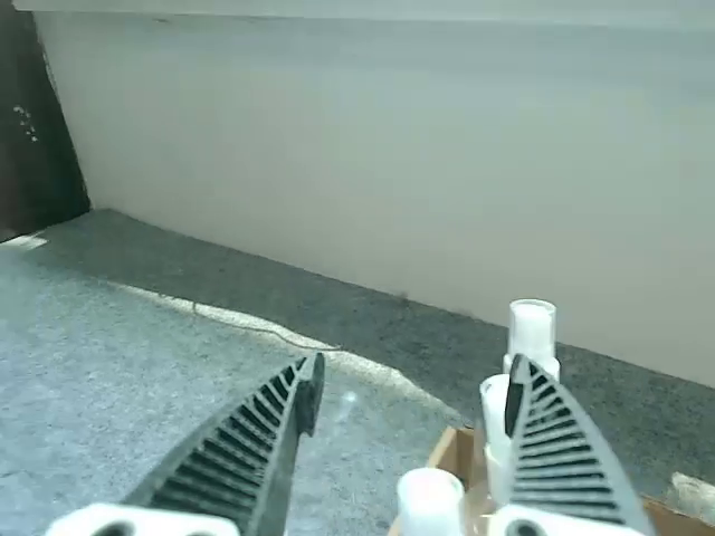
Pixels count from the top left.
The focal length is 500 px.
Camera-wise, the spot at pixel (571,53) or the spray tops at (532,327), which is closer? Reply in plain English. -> The spray tops at (532,327) is nearer the lens.
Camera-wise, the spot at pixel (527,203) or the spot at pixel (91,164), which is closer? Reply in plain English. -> The spot at pixel (527,203) is nearer the lens.
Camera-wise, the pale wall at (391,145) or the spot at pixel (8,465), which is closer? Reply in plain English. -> The spot at pixel (8,465) is nearer the lens.
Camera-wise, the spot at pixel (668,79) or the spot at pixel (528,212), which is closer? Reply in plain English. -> The spot at pixel (668,79) is nearer the lens.
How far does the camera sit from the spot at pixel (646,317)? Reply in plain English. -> Somewhere near 14.6 inches.
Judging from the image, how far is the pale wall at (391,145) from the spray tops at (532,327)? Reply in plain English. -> Close to 9.7 inches.
